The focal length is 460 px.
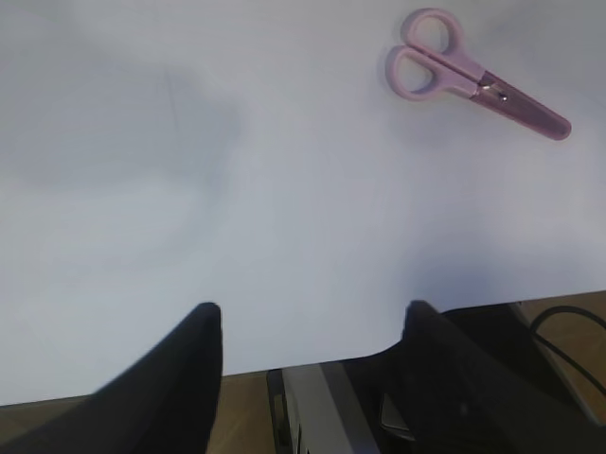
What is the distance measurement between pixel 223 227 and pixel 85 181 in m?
0.08

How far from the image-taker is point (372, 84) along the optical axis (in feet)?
0.92

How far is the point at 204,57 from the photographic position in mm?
268

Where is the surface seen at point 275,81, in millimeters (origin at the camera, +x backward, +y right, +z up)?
(-274, -17, 77)

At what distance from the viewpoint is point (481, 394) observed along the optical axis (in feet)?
0.26

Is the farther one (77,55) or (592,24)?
(592,24)

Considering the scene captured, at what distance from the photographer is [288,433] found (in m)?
0.91

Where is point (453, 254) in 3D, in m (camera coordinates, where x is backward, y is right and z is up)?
(-0.305, 0.098, -0.028)

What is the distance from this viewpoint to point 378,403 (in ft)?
2.11

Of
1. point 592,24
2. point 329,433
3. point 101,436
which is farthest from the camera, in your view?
point 329,433

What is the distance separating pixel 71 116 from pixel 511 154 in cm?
26.6

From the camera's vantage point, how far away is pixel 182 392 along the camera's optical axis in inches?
3.36

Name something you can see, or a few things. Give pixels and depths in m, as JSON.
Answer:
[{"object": "pink scissors", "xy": [472, 80], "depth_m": 0.283}]

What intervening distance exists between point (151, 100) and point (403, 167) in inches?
6.13

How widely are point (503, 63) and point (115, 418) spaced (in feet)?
0.96

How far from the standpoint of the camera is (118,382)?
0.08m

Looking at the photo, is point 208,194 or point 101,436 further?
point 208,194

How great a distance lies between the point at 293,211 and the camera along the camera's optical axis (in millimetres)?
288
